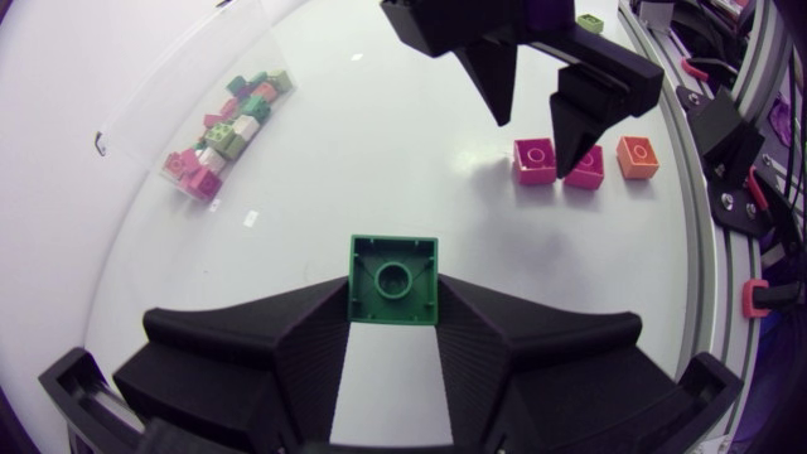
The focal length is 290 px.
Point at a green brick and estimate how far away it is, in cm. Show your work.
Location: (394, 262)
Edge pixels: (392, 237), (392, 323)
Size in pixels = 323 - 237 = 86 px
Actual size ≈ 3.1 cm
Depth = focal length * actual size / size in pixels = 290 * 3.1 / 86 = 10.5 cm
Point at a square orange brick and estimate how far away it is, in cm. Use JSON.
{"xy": [634, 149], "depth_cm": 17.1}
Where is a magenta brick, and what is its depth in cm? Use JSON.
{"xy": [534, 151], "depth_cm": 20.2}
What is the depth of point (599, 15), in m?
0.309
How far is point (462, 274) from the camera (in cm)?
19.4
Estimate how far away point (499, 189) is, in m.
0.217
